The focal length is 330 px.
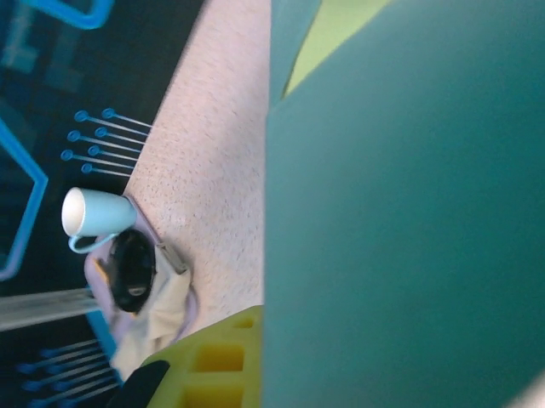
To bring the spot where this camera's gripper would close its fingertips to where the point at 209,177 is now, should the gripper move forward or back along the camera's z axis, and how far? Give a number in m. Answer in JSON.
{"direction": "forward", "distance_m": 0.438}

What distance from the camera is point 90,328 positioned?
0.717 meters

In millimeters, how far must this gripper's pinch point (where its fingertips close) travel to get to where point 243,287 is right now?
392

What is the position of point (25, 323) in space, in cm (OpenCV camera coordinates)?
(-48.5, 23.5, 64.2)

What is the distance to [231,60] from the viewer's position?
0.524 m

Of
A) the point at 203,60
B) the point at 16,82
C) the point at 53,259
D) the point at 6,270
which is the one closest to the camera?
the point at 16,82

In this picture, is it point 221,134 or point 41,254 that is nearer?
point 221,134

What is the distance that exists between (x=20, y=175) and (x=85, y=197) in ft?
0.341

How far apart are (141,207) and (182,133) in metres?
0.170

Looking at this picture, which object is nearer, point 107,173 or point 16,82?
point 16,82

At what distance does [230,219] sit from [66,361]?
0.453m

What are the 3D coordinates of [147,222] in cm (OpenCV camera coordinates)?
(-23.1, 3.5, 61.2)

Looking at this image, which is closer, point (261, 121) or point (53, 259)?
point (261, 121)

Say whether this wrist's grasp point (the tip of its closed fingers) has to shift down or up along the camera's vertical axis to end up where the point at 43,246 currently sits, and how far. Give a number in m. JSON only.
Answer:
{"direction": "down", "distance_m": 0.047}

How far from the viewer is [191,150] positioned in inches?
22.11

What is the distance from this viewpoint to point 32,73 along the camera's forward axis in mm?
468

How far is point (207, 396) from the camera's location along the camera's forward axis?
5.8cm

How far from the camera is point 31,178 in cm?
54.5

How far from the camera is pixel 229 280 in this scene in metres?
0.489

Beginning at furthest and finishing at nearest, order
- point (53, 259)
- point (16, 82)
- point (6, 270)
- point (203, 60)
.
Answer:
point (53, 259), point (6, 270), point (203, 60), point (16, 82)

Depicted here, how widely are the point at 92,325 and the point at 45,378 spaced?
0.147 meters

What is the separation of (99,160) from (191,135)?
7.34 inches

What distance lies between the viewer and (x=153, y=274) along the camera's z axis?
1.863ft

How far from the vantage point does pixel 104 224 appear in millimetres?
577

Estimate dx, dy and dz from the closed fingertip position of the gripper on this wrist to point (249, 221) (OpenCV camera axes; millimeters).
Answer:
(-35, -9, 383)

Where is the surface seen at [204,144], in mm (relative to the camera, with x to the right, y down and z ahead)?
(-111, -97, 543)

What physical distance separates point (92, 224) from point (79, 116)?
0.591ft
